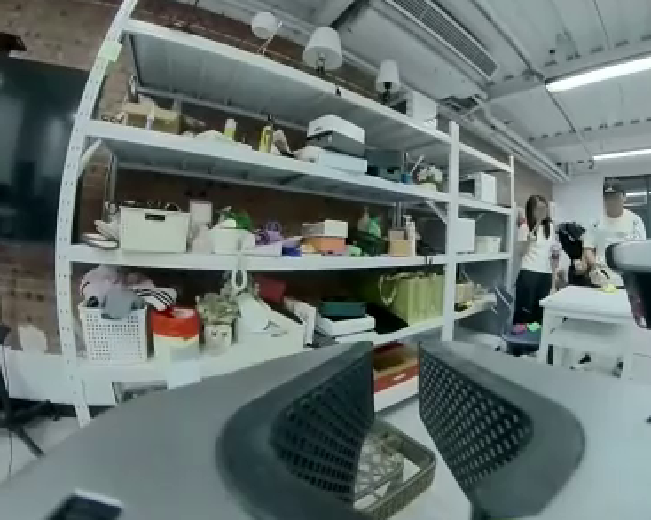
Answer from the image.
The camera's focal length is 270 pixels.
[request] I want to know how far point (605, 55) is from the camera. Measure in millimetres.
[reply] Its depth is about 1019 mm.
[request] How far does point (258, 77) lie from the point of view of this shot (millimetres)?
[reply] About 1078 mm.
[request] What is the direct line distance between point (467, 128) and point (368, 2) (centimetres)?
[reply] roughly 200.7 cm
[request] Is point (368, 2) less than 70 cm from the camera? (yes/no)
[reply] no
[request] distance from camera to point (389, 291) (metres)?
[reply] Roughly 1.658 m.
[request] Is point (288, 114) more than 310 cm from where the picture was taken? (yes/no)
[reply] no
